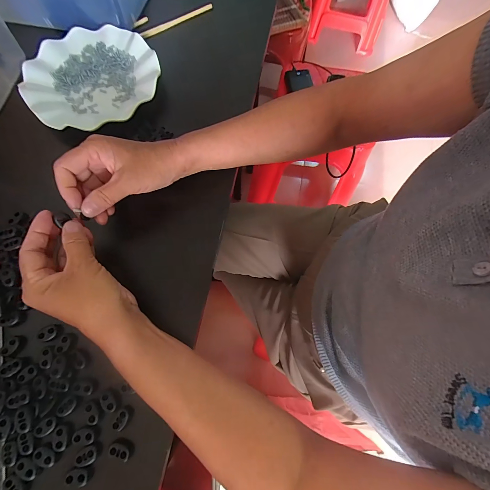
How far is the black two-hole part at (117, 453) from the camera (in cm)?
24.7
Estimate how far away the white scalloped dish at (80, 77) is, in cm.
37.7
